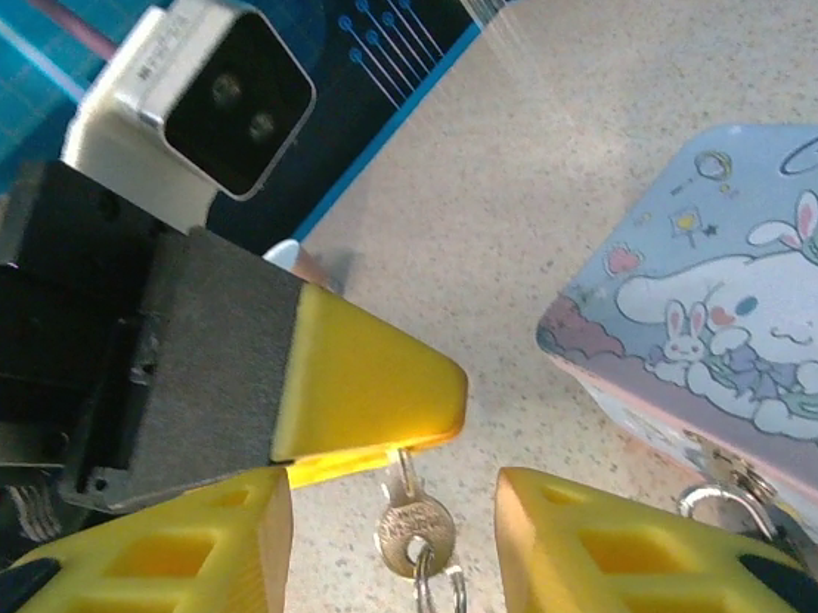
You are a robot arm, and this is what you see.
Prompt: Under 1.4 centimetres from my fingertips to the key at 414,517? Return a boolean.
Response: false

